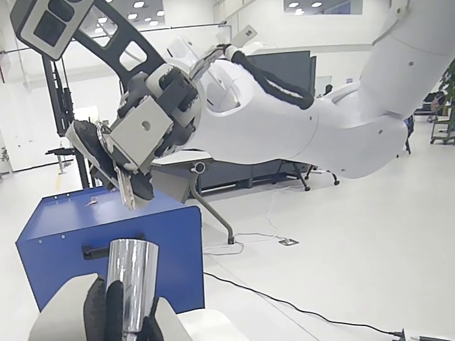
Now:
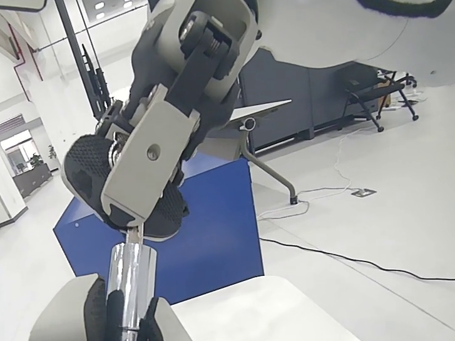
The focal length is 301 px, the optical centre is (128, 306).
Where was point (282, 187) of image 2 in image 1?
[222, 227]
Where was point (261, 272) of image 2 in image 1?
[202, 304]
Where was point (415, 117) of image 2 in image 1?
[336, 182]
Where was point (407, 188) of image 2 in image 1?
[323, 242]
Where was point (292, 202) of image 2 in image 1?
[229, 242]
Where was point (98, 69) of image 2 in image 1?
[66, 88]
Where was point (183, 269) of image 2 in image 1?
hidden
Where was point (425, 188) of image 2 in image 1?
[338, 244]
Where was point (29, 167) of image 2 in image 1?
out of view
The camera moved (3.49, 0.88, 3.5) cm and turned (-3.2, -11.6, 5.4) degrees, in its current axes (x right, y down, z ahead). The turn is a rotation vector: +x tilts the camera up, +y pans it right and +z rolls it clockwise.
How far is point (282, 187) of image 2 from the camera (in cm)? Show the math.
Same point in image 1: (222, 227)
Lens distortion: small
Corrected for the turn = (222, 227) rotated by (3.2, 11.6, -5.4) degrees = (287, 188)
Disparity in x = 287 - 282 = 5 px, too small to triangulate
Depth ≈ 275.6 cm
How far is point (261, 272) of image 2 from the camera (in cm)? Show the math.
Same point in image 1: (202, 304)
Lens distortion: small
Corrected for the turn = (202, 304) rotated by (3.2, 11.6, -5.4) degrees = (270, 276)
Disparity in x = 270 - 261 = 9 px, too small to triangulate
Depth ≈ 66.5 cm
